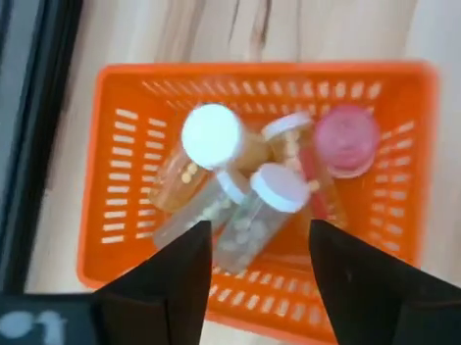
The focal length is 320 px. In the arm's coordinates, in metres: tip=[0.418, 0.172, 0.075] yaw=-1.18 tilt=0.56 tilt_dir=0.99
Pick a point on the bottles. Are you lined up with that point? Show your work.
Bottles: at (257, 200)
Spot straight below the gripper: (295, 227)
Offset right in the image ≈ -0.010 m
Offset up in the image ≈ 0.014 m
Image right, in the arm's axes = (cos(yaw), sin(yaw)) = (cos(-1.18), sin(-1.18)) = (0.381, -0.925)
Image up, in the arm's axes = (-sin(yaw), cos(yaw)) = (0.925, 0.381)
Move = offset right × image right + offset up × image up = -0.010 × (0.381, -0.925) + 0.014 × (0.925, 0.381) = (0.009, 0.015) m
Target = tip + move = (0.418, 0.172) + (0.009, 0.015) = (0.427, 0.187) m
Distance to move = √(0.009² + 0.015²) = 0.017 m
Lined up (within 0.02 m)? 0.017 < 0.02, so yes
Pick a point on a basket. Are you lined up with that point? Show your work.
Basket: at (116, 147)
Spot straight below the gripper: (295, 227)
Offset right in the image ≈ -0.086 m
Offset up in the image ≈ 0.042 m
Image right, in the arm's axes = (cos(yaw), sin(yaw)) = (cos(-1.18), sin(-1.18)) = (0.381, -0.925)
Image up, in the arm's axes = (-sin(yaw), cos(yaw)) = (0.925, 0.381)
Move = offset right × image right + offset up × image up = -0.086 × (0.381, -0.925) + 0.042 × (0.925, 0.381) = (0.006, 0.096) m
Target = tip + move = (0.418, 0.172) + (0.006, 0.096) = (0.424, 0.268) m
Distance to move = √(0.006² + 0.096²) = 0.096 m
Lined up (within 0.02 m)? 0.096 ≥ 0.02, so no
